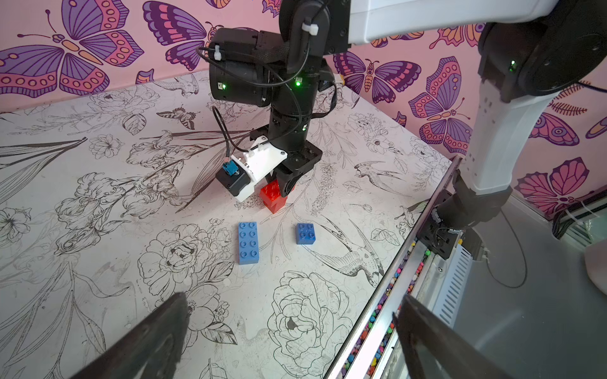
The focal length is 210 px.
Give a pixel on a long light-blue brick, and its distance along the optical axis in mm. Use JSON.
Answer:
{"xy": [249, 243], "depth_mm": 355}

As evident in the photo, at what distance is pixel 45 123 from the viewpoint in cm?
41.8

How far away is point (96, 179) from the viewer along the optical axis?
0.379 m

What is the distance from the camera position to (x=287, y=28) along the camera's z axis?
214 millimetres

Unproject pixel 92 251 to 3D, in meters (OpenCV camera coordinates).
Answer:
(-0.298, 0.093, 0.313)

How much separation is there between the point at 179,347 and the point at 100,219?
368mm

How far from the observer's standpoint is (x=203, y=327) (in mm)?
293

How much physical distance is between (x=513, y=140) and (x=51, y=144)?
77.9 cm

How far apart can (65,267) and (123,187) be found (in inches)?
5.34

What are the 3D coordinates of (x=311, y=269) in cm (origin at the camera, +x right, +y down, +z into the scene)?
(3.0, 13.9, 37.4)

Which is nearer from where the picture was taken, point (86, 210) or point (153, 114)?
point (86, 210)

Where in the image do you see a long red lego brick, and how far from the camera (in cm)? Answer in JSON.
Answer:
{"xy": [270, 191], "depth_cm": 37.9}

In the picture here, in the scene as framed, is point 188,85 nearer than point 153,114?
No

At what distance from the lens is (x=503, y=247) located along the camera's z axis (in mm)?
503

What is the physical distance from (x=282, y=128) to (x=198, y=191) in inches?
8.90

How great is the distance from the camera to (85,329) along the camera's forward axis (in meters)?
0.264

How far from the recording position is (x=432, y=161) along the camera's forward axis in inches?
25.46

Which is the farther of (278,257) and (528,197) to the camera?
(528,197)

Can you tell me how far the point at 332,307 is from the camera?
345 millimetres

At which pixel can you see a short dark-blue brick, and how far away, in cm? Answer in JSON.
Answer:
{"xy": [305, 234], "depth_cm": 38.6}
